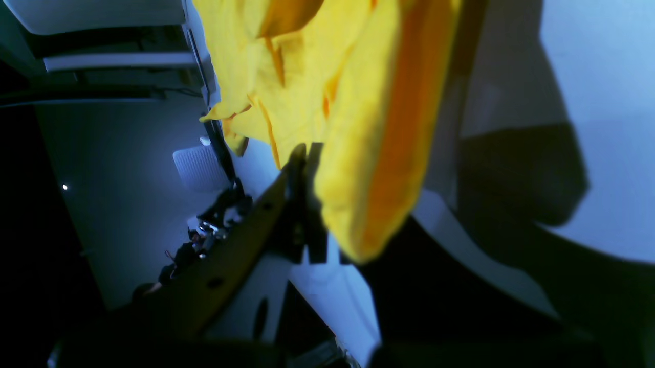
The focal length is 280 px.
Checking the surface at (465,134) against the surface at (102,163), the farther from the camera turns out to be the surface at (102,163).
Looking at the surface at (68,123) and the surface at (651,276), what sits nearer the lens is the surface at (651,276).
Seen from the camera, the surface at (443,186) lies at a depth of 0.107 m.
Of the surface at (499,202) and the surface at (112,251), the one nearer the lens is the surface at (499,202).
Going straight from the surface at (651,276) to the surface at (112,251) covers 3.698 m.
